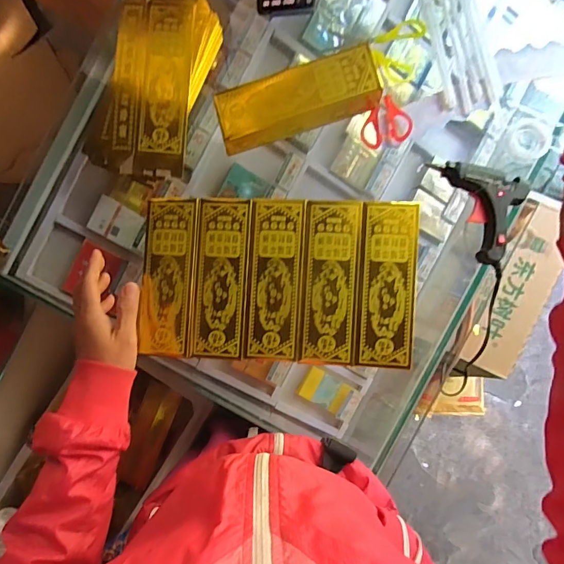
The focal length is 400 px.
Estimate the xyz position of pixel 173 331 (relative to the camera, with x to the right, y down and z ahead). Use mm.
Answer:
(-135, 64, 474)

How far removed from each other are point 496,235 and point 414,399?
215mm

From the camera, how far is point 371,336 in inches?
18.84

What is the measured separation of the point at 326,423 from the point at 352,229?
0.350 m

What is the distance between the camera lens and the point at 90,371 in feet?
1.184

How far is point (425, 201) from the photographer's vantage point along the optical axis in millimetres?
735

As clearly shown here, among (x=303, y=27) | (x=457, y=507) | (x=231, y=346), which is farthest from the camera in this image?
(x=457, y=507)

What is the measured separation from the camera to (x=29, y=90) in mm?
1604

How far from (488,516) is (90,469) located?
52.65 inches

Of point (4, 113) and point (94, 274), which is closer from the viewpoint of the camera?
point (94, 274)

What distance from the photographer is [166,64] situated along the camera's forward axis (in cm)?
53.7

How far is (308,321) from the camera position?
481 mm

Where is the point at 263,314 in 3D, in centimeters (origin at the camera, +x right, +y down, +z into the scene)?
(-2.5, 4.3, 48.1)

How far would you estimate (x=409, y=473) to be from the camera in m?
1.276

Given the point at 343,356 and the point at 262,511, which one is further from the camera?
the point at 343,356

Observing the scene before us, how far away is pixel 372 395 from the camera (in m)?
0.691

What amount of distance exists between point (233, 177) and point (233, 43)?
181mm

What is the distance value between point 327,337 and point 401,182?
0.354m

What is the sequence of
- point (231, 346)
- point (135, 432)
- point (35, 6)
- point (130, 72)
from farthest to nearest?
point (35, 6), point (135, 432), point (130, 72), point (231, 346)

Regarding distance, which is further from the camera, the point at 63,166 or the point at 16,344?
the point at 16,344

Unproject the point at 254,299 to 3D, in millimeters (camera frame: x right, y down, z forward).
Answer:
(-35, 25, 484)

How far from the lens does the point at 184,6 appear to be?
554 mm

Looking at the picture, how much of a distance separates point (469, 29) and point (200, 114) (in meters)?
0.352
